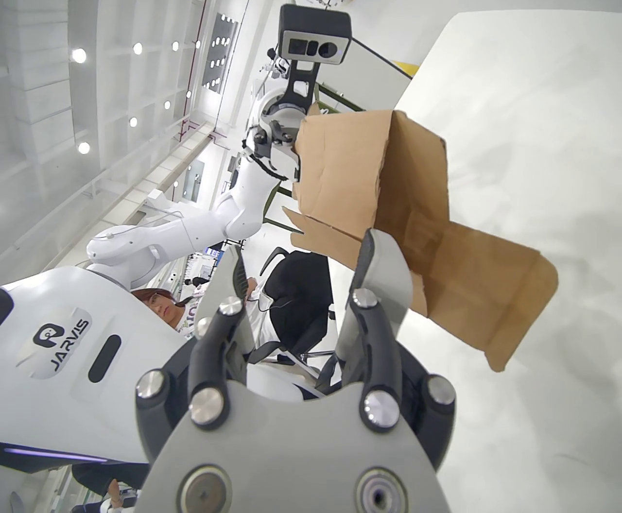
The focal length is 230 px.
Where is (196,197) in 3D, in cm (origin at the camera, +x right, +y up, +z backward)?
(-286.5, 115.5, -591.2)

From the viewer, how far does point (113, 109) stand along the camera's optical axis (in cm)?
402.4

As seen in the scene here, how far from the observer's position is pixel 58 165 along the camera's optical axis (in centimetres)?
350.2

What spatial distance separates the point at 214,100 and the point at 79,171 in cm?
347.8

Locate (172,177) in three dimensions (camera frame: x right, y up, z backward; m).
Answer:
(-3.336, 1.609, -5.621)

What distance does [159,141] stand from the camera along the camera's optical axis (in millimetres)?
5459

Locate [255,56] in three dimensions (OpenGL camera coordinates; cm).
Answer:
(-113.0, 405.6, -488.5)

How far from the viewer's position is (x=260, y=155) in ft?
0.83

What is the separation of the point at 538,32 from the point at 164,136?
6992 mm

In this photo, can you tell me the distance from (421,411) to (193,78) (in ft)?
24.57

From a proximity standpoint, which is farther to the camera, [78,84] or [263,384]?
[78,84]

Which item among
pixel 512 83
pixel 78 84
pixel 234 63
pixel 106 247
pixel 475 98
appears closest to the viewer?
pixel 512 83

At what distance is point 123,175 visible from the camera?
4882 mm

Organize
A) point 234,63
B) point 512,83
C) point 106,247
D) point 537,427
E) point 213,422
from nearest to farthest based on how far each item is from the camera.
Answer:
1. point 213,422
2. point 537,427
3. point 512,83
4. point 106,247
5. point 234,63

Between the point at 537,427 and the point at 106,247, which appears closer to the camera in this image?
the point at 537,427

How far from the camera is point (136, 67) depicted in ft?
13.36

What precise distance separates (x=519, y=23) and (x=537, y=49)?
7.2 centimetres

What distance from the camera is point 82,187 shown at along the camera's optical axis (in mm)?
3947

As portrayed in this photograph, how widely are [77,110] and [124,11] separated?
1.78 metres

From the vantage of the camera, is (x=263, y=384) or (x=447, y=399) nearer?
(x=447, y=399)

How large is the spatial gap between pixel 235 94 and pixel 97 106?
2912mm

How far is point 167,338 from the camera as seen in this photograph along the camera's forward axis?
417 millimetres

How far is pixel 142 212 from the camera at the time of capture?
5031 mm
